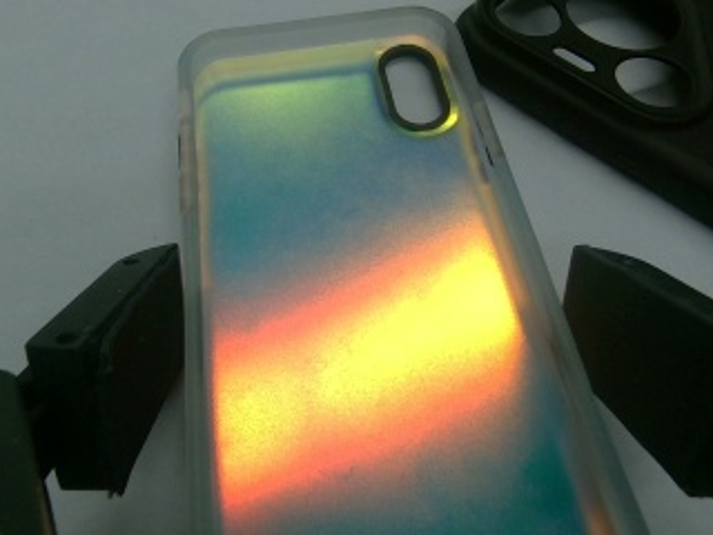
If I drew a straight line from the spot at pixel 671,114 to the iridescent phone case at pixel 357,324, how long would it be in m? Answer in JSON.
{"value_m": 0.092}
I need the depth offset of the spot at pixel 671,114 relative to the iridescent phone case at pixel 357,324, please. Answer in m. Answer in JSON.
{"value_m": 0.031}
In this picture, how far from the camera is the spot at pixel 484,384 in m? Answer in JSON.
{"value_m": 0.084}
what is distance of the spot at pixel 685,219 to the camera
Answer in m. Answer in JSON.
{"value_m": 0.119}
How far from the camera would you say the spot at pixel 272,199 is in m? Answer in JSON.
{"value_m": 0.098}
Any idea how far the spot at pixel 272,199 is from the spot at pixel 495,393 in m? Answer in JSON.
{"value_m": 0.056}
